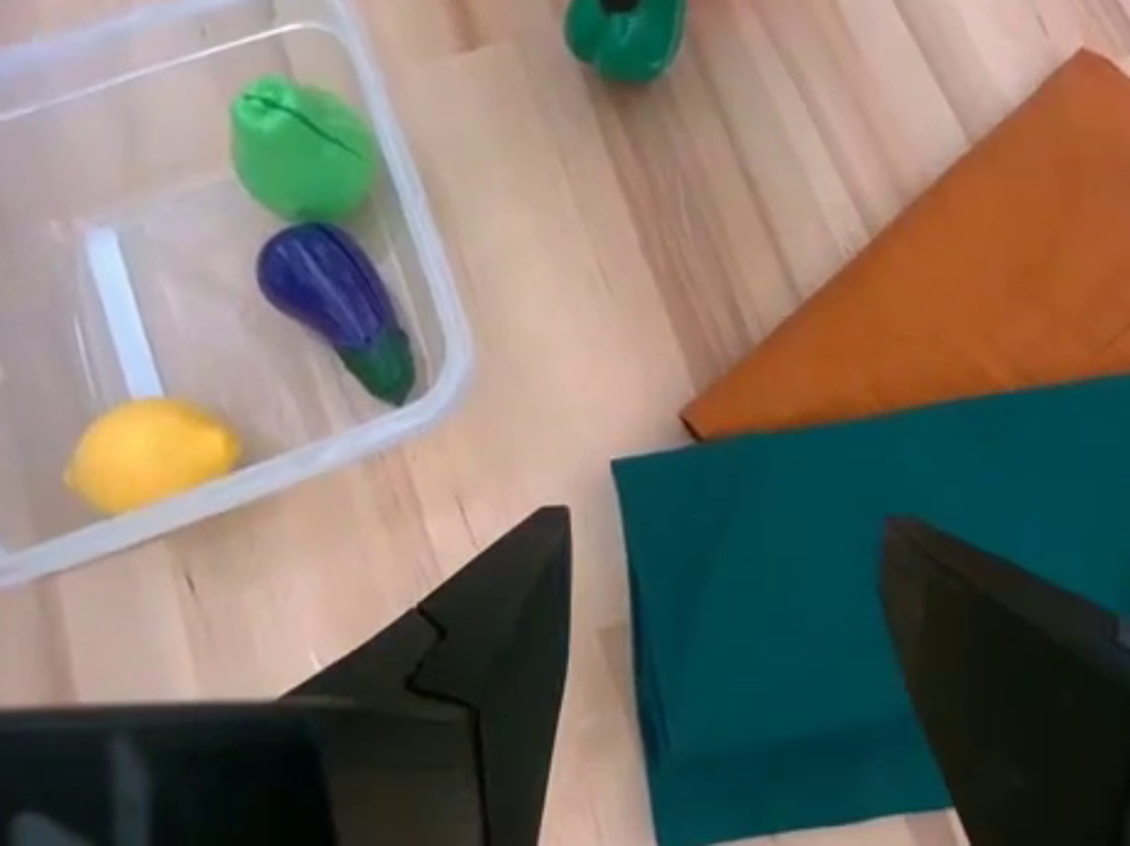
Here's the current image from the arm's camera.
> Is pulling the purple eggplant to the left in the photo a way to move it away from the white strip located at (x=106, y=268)?
no
> Suppose someone at the camera is told the purple eggplant is rightward of the white strip. Were they told the truth?
yes
